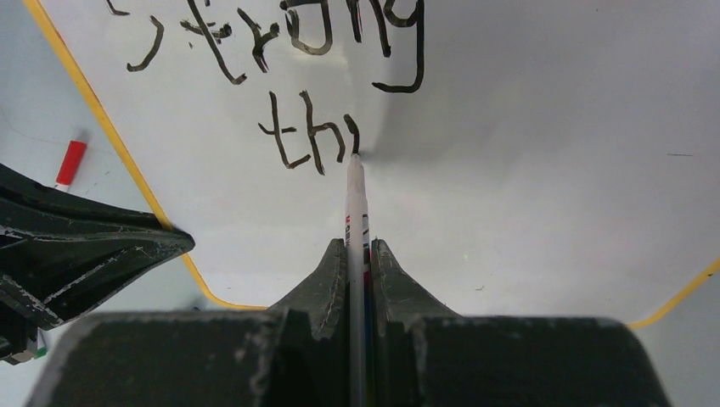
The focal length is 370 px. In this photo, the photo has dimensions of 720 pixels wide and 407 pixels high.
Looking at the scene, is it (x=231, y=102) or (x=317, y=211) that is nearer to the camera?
(x=231, y=102)

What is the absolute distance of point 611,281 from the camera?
245 mm

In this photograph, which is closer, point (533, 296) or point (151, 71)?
point (151, 71)

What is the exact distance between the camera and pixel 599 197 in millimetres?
195

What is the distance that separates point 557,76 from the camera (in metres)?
0.151

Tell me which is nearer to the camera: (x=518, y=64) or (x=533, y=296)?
(x=518, y=64)

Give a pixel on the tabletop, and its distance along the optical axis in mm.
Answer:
(26, 94), 342 mm

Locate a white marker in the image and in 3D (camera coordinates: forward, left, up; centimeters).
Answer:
(355,199), at (15.2, 0.3, 0.3)

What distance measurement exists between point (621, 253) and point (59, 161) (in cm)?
46.5

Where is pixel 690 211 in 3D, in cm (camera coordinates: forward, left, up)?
(19.7, -17.9, -0.3)

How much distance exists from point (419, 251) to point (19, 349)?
22.1 cm

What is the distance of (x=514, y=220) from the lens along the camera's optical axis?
21.2 cm

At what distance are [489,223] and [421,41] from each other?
4.55 inches

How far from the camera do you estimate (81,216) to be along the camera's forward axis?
197 millimetres

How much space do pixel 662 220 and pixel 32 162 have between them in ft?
1.641

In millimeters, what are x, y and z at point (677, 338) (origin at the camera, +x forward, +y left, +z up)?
(306, -266, -113)

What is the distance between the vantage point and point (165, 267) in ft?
1.085

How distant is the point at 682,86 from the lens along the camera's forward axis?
0.494ft

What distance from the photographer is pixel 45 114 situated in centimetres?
34.0

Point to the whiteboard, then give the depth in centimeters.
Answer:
(536, 170), 18.6 centimeters
